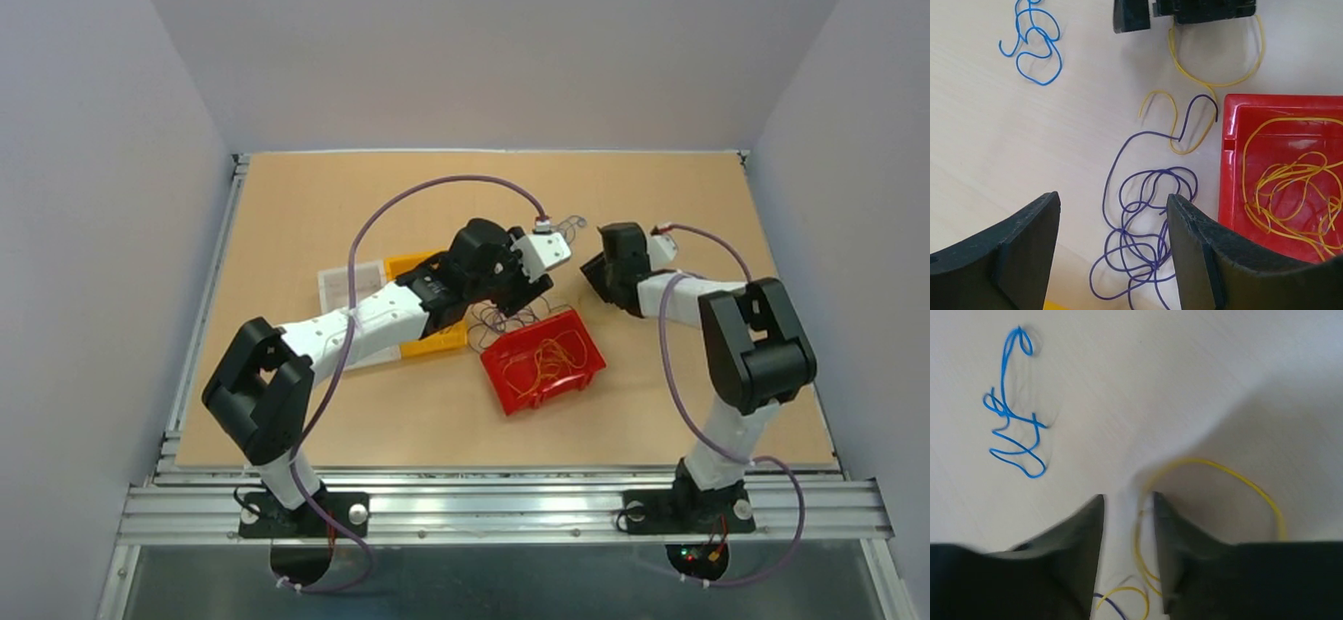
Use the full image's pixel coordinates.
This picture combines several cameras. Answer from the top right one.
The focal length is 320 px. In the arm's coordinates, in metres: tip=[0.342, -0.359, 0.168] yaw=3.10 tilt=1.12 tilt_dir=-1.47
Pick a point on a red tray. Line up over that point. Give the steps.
Red tray: at (1227, 169)
Going straight down, the gripper lands at: (1164, 214)
Error right in the picture ~ 0.054 m
Error up in the picture ~ 0.024 m
Picture right, in the arm's axes = (cos(yaw), sin(yaw)) = (cos(3.10), sin(3.10)) = (-0.999, 0.042)
Picture up, in the arm's axes = (-sin(yaw), cos(yaw)) = (-0.042, -0.999)
Move = error right * picture right + error up * picture up = 0.054 * (-0.999, 0.042) + 0.024 * (-0.042, -0.999) = (-0.055, -0.022) m
New position = tip + move = (0.342, -0.359) + (-0.055, -0.022) = (0.287, -0.381) m
Length of the move = sqrt((-0.055)**2 + (-0.022)**2) = 0.059 m
Lined up already (within 0.02 m)? 0.059 >= 0.02, so no
